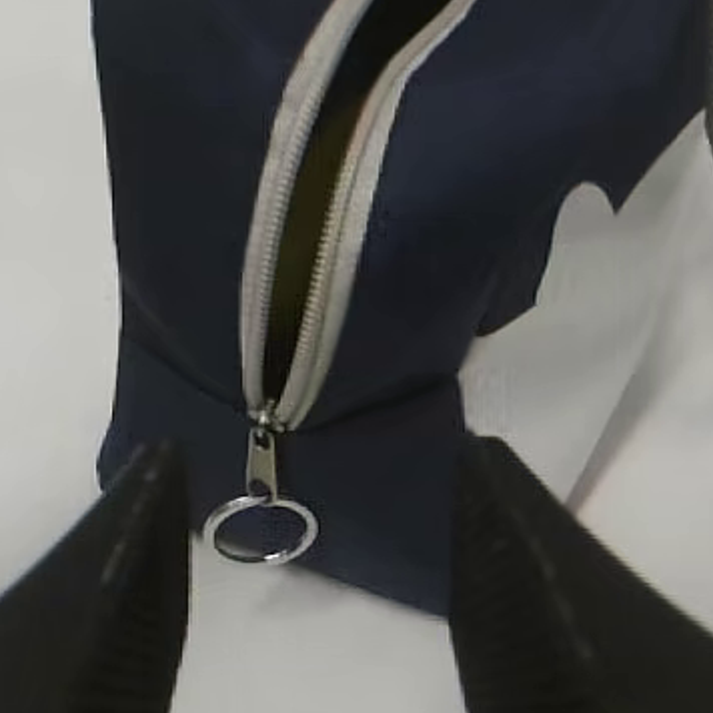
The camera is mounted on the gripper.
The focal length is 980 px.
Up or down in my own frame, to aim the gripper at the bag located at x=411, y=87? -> up
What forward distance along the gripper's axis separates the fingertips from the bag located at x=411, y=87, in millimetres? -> 103 millimetres
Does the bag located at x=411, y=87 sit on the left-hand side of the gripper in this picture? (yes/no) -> no
